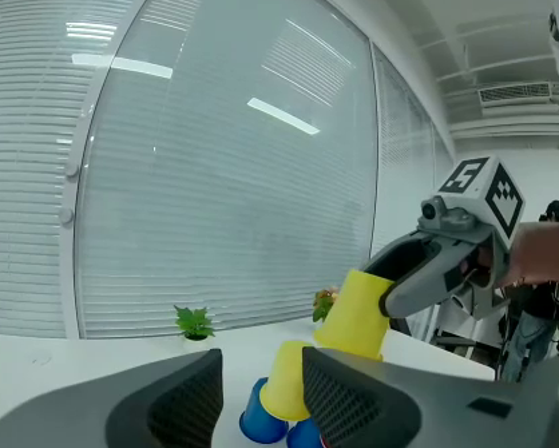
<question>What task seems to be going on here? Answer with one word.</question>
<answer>Stacking</answer>
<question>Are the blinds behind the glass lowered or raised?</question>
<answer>Lowered</answer>
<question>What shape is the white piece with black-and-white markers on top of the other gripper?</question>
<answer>It is shaped like a cube.</answer>
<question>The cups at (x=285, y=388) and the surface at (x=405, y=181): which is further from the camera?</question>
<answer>the surface at (x=405, y=181)</answer>
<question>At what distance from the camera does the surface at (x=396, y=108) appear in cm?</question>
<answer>109.1 centimetres</answer>
